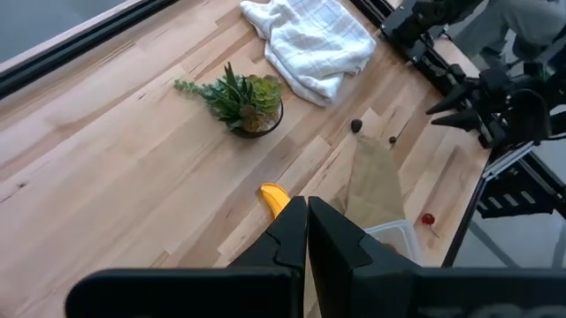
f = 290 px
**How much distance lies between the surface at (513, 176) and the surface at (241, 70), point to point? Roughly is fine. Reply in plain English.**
Best guess: 76 cm.

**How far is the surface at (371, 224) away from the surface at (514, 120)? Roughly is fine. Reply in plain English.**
Somewhere around 33 cm.

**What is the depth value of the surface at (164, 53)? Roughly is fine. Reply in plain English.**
Roughly 50 cm.

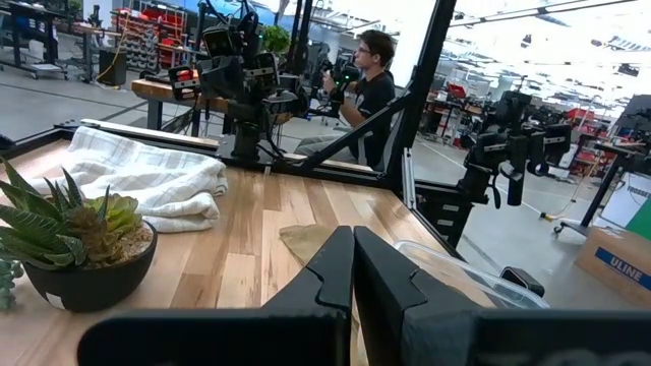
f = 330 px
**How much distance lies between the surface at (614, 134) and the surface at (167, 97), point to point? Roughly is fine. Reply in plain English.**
Best guess: 453 cm.

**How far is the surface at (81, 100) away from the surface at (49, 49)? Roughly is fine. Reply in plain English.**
Somewhere around 149 cm.

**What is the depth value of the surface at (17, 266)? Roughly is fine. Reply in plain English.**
Roughly 29 cm.

